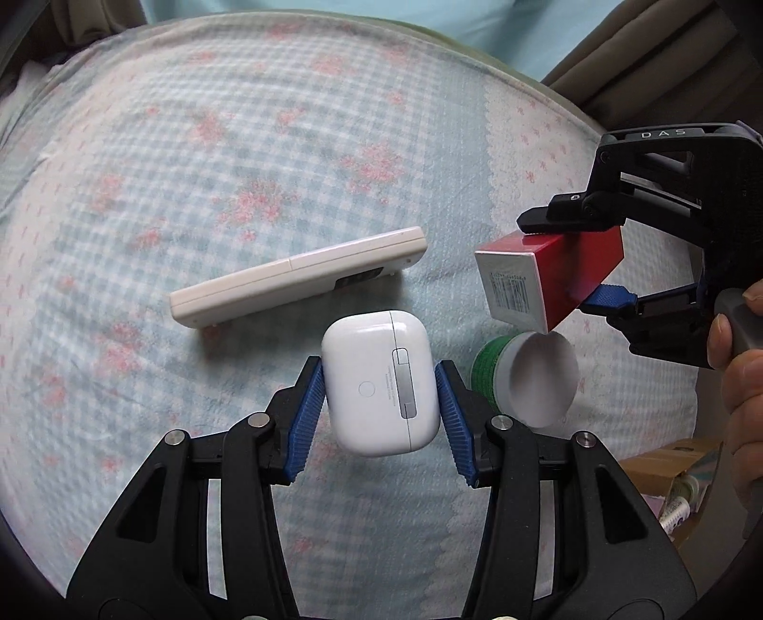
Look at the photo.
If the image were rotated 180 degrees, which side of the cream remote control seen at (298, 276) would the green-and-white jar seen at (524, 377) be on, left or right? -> left
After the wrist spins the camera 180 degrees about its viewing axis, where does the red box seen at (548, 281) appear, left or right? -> left
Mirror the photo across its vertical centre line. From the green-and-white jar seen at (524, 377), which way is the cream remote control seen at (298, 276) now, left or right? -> right
